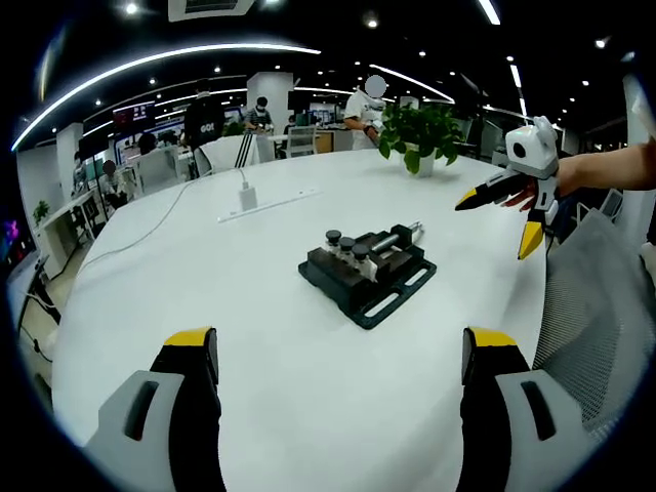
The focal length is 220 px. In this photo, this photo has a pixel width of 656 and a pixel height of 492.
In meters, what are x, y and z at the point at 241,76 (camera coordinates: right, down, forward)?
(-2.524, -4.400, 4.226)

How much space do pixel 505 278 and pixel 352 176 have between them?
612 millimetres

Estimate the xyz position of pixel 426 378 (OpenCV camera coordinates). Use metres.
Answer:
(0.085, 0.128, 0.157)

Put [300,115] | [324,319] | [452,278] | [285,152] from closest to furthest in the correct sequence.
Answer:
[324,319]
[452,278]
[285,152]
[300,115]

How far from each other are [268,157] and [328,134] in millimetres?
4115

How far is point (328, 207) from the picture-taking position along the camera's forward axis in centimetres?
50.5

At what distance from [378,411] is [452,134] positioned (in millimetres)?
829

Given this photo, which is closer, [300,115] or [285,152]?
[285,152]

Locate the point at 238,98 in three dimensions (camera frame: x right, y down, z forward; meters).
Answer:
(-2.711, -3.945, 4.720)

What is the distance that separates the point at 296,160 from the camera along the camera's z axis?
1.091 metres

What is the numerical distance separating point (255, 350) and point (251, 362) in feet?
0.050

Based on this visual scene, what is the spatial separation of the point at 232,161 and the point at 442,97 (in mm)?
5623

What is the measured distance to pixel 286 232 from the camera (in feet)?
1.323

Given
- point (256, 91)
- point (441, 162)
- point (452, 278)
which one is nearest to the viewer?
point (452, 278)

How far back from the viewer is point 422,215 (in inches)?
18.49

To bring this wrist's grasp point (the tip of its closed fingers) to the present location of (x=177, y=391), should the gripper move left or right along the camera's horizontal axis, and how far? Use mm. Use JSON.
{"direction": "left", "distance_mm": 55}

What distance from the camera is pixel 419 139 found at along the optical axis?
67.2 centimetres

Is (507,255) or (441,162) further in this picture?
(441,162)

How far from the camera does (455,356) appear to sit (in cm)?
17.3

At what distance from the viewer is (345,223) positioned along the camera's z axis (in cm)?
42.9

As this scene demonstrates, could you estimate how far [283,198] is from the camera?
1.858 ft

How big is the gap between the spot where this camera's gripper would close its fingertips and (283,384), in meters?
0.095

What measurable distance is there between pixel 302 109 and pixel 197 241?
4127 mm

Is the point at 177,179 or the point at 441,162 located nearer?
the point at 441,162

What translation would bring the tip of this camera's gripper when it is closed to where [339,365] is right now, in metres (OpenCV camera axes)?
(0.001, 0.058, 0.062)

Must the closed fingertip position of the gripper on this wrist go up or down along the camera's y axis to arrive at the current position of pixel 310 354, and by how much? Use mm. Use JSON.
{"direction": "down", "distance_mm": 52}

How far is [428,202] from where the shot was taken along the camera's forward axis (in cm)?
54.8
